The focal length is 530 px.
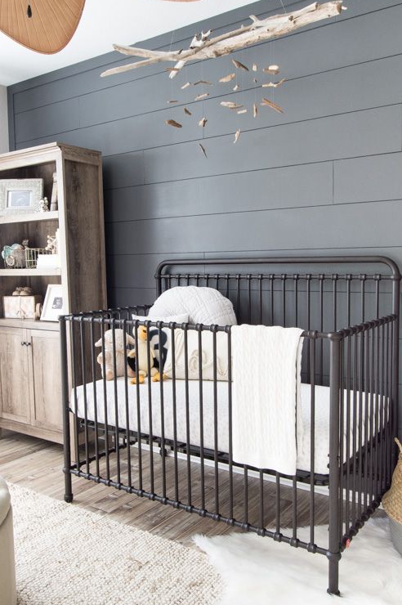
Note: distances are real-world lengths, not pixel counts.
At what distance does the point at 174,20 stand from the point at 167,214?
39.6 inches

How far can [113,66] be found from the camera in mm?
3147

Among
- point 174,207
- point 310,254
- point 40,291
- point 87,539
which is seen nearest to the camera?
point 87,539

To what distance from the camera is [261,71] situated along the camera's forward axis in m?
2.59

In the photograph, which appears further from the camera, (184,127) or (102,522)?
(184,127)

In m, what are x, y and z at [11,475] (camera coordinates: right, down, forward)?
(-1.00, 0.91, 2.77)

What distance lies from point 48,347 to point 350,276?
1.77 meters

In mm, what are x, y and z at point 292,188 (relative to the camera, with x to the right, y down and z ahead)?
(437, -547, 2532)

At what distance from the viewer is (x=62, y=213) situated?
9.62ft

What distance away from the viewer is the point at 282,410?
67.6 inches

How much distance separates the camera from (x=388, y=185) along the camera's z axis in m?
2.27

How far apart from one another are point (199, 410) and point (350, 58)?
1657 mm

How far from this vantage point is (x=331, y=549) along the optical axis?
169 cm

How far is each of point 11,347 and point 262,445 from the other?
2.07m

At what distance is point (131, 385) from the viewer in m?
2.38

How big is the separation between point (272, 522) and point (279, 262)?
3.79 ft

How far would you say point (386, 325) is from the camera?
7.02ft

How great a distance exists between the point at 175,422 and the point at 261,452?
0.39 m

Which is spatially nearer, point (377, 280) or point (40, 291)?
point (377, 280)

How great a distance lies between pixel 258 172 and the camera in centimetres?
263

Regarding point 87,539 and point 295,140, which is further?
point 295,140

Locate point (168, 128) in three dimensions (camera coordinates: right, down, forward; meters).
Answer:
(-0.18, -0.97, 2.94)

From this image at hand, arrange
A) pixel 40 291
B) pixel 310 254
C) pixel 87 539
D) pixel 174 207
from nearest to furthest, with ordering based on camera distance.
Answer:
pixel 87 539 < pixel 310 254 < pixel 174 207 < pixel 40 291
